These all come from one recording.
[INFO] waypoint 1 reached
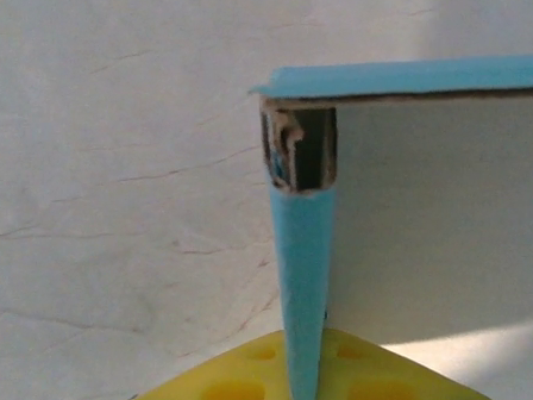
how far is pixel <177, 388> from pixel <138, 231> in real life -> 6.9 centimeters
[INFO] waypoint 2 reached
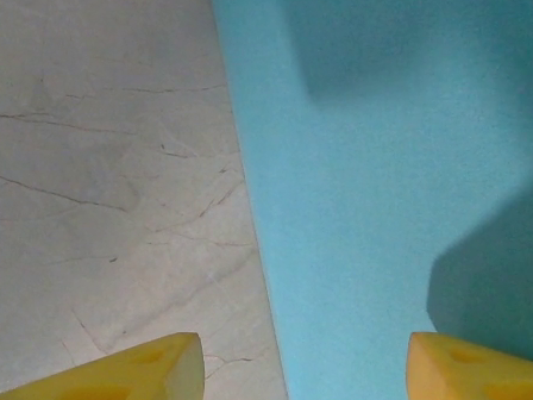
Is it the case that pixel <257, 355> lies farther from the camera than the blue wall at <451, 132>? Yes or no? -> yes
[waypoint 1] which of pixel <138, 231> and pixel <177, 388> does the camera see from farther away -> pixel <138, 231>
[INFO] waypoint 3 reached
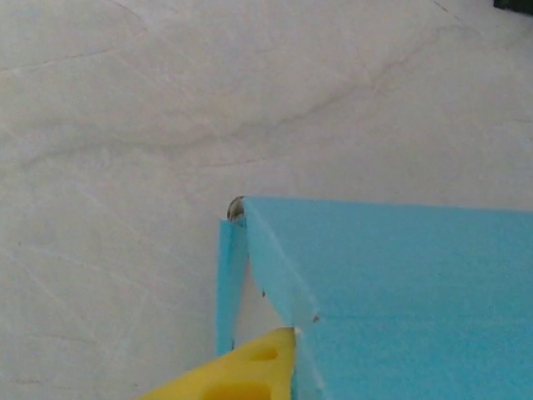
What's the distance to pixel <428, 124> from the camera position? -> 23.3 centimeters
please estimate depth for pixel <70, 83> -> 21.6 centimeters
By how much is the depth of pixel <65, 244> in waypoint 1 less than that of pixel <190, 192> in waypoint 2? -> 4.6 centimeters
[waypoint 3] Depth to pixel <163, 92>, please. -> 22.0 centimeters
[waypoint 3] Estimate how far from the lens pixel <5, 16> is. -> 21.9 centimeters
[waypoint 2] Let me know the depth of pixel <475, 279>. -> 8.8 centimeters
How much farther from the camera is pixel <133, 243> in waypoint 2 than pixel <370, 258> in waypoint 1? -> 3.6 centimeters
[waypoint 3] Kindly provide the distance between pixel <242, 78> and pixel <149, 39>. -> 4.8 centimeters
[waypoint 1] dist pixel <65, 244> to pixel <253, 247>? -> 5.1 centimeters
